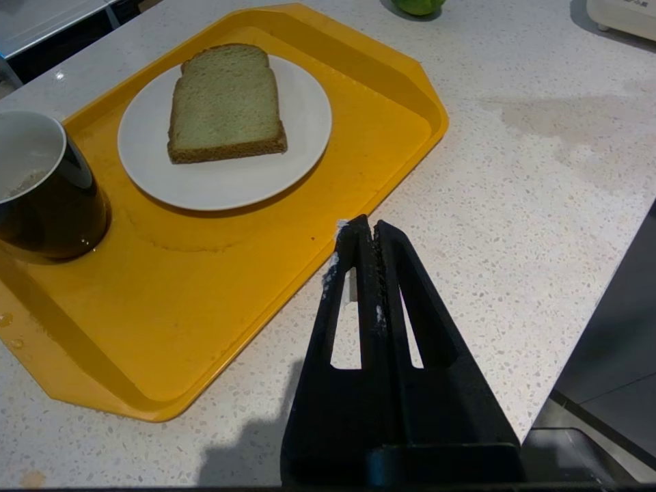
Query: Find the bread. Give the pixel, then the depth in cm.
Result: <226, 103>, 43 cm
